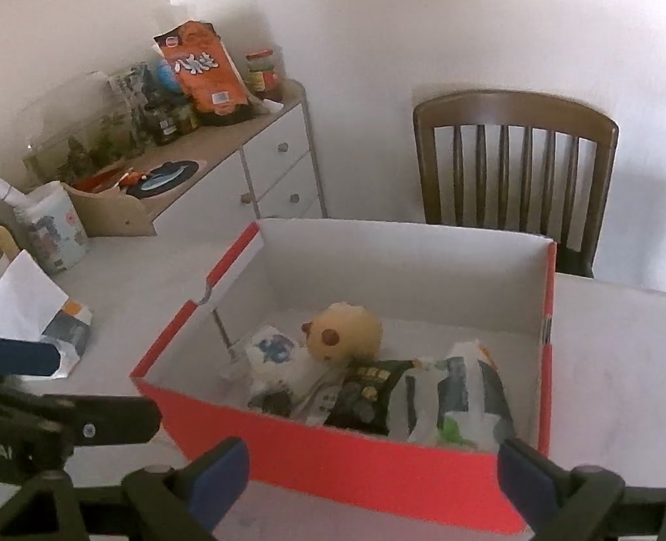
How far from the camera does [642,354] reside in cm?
38.0

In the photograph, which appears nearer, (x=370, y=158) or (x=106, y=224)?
(x=106, y=224)

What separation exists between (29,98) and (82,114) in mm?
126

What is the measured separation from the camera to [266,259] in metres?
0.482

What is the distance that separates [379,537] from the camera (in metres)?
0.298

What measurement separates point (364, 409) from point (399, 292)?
14.6 cm

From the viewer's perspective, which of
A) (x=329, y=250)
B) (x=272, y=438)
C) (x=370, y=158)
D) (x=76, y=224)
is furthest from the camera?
(x=370, y=158)

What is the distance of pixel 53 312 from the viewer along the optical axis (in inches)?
19.81

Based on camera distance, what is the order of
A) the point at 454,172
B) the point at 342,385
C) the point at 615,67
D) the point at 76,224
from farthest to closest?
the point at 454,172
the point at 615,67
the point at 76,224
the point at 342,385

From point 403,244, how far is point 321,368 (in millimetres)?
128

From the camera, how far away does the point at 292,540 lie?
1.009ft

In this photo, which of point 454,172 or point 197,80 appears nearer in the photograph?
point 197,80

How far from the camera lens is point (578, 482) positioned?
80 millimetres

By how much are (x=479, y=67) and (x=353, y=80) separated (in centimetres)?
30.0

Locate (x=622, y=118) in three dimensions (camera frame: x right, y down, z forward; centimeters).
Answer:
(62.2, -35.8, 89.3)

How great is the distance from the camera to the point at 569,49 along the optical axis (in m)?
0.863

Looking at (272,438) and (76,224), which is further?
(76,224)

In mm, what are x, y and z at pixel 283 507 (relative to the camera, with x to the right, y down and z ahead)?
(-40, 175, 330)

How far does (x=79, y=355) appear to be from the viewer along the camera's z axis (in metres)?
0.516

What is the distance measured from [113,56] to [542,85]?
0.972 metres

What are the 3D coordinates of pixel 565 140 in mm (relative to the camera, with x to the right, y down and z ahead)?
(505, -304, 963)

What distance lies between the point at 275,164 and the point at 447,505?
0.918 meters

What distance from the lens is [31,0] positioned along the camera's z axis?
0.729m
